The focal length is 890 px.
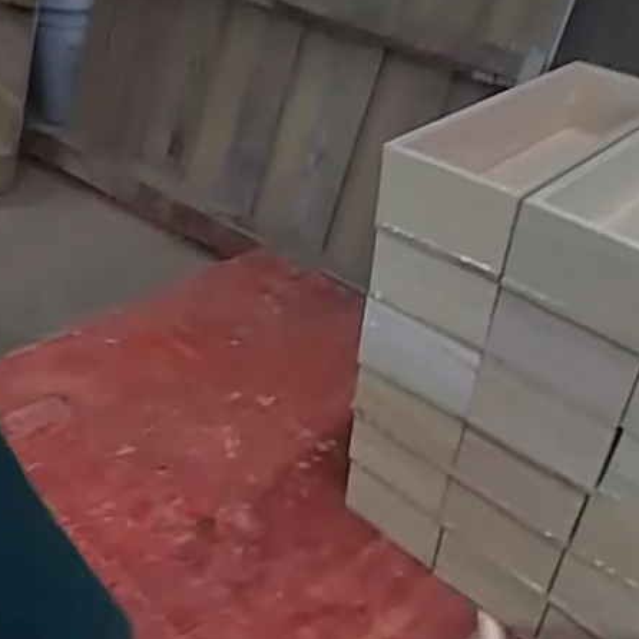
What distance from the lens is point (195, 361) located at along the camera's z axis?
100.5 centimetres

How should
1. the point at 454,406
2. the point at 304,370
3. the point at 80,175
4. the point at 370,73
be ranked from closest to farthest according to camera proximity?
1. the point at 454,406
2. the point at 304,370
3. the point at 370,73
4. the point at 80,175

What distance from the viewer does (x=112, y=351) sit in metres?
0.999

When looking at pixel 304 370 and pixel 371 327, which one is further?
pixel 304 370

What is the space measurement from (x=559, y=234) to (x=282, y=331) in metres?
0.568

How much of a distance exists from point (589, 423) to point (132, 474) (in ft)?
1.459

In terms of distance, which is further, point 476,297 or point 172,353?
point 172,353

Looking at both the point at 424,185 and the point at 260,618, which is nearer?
the point at 424,185

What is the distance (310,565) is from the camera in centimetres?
77.6

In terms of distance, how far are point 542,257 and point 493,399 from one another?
0.122 metres

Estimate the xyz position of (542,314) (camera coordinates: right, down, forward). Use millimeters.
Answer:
(143, -3, 572)

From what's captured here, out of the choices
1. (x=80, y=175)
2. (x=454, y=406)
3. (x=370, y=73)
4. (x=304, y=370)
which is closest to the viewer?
(x=454, y=406)

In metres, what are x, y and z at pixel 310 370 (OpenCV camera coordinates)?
(-0.010, 0.056, 0.981)

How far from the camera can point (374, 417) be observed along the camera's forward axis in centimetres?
72.9

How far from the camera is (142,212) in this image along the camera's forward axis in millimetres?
2078

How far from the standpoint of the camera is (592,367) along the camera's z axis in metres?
0.560

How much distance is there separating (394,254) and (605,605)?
29.7 cm

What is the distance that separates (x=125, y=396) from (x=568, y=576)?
0.483 m

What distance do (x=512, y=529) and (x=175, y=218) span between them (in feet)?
4.910

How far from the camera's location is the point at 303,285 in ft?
3.736

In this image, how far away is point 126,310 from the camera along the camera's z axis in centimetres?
105.9

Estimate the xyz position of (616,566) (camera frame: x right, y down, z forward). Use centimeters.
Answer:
(20.8, 17.3, 62.4)

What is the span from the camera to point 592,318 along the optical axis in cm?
54.7
